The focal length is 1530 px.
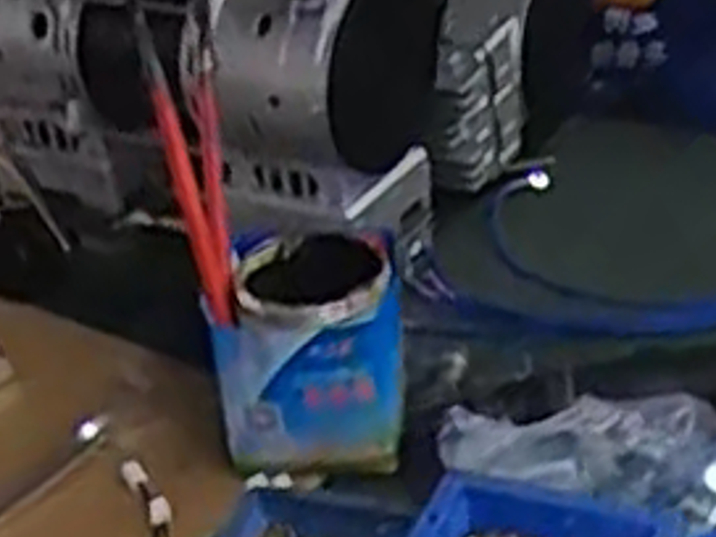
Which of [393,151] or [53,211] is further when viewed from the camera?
[53,211]

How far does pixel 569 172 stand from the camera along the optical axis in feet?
3.706

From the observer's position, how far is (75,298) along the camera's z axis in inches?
44.26

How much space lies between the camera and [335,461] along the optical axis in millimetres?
839

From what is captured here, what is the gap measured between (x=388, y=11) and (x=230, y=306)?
0.694ft

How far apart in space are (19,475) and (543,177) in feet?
1.452

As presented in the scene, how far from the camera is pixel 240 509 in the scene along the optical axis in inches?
31.05

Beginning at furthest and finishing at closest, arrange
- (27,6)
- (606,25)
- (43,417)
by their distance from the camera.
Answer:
(606,25), (27,6), (43,417)

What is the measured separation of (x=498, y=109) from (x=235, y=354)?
0.323 m

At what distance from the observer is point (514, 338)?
919 millimetres

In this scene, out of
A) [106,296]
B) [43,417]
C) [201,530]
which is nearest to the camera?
[201,530]

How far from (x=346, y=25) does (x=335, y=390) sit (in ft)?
0.680

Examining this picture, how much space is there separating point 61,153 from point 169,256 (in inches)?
4.87

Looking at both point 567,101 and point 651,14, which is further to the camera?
point 651,14

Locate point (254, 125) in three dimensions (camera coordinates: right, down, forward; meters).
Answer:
(-0.062, -0.085, 0.910)

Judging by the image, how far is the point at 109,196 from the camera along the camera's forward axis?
1.058 m

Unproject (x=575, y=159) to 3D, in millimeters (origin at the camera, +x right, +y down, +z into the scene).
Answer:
(164, -82, 1143)

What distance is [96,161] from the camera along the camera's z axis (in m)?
1.022

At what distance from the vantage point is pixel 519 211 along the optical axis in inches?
42.61

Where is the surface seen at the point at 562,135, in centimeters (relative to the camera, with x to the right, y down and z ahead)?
(15.7, -10.2, 116.4)

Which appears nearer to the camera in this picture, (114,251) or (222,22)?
(222,22)

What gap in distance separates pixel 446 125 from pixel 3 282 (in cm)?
34.1

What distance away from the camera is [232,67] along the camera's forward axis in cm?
90.4
